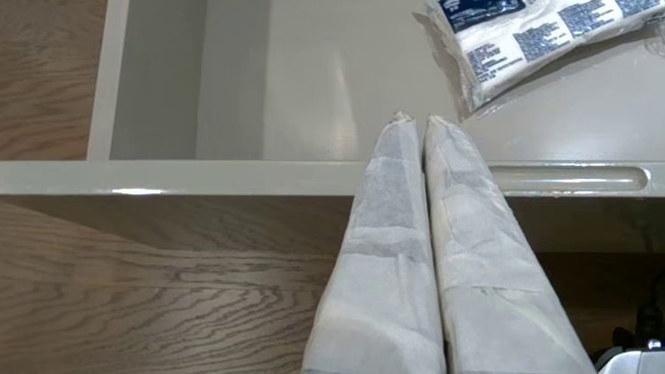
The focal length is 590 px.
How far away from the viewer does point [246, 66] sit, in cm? It's about 55.6 cm away.
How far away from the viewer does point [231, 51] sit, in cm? It's about 56.1 cm away.
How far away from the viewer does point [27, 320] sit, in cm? It's about 93.1 cm away.
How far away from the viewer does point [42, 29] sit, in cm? It's about 105.9 cm away.
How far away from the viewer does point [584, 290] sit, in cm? It's about 84.7 cm away.
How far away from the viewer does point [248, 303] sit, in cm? It's about 89.4 cm away.
